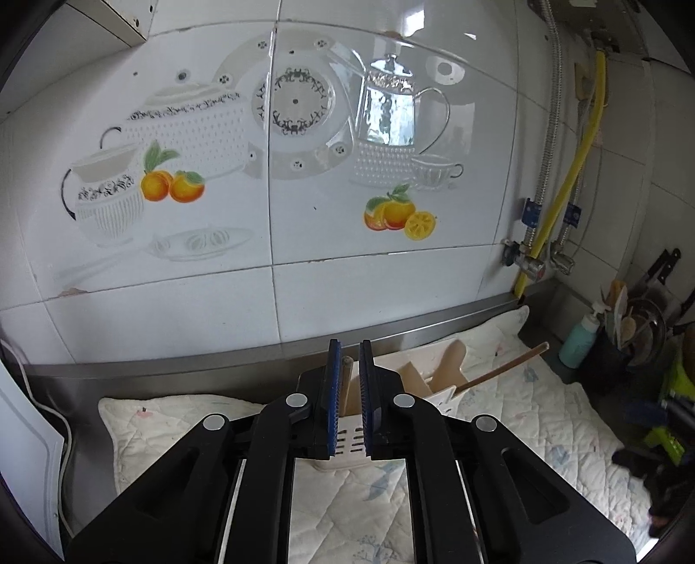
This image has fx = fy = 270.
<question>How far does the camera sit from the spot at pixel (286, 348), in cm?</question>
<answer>32.2 centimeters or so.</answer>
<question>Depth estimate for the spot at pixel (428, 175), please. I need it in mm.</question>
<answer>Estimated at 283 millimeters.</answer>
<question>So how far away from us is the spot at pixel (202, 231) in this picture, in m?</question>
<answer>Roughly 0.225 meters from the viewpoint.</answer>
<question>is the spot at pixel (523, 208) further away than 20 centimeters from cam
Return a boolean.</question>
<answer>true</answer>
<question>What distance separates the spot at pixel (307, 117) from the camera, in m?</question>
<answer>I'd say 0.209 meters.</answer>
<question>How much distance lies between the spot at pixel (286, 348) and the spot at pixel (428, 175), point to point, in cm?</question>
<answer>Close to 27.1 centimeters.</answer>
